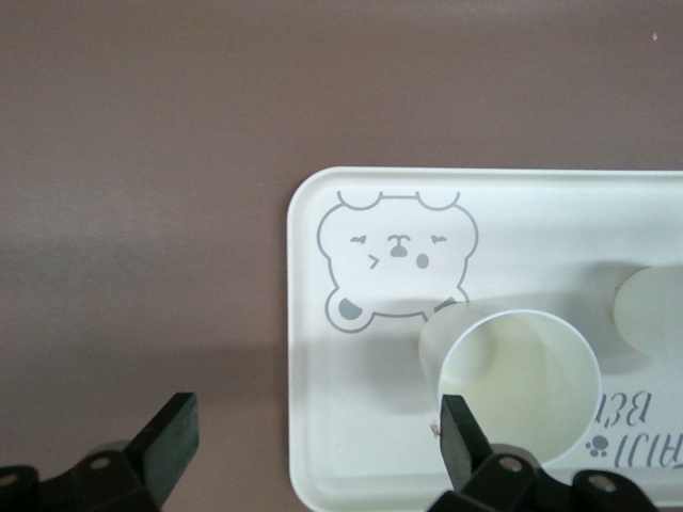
For alignment with the tray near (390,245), what lateral step should the arm take?

Right by 3.9 centimetres.

Looking down the gripper's axis, how far ahead of the tips is the cup near (525,370)?

8.0 centimetres.

Where along the depth axis is the tray, counting from the camera?

26.5 centimetres.

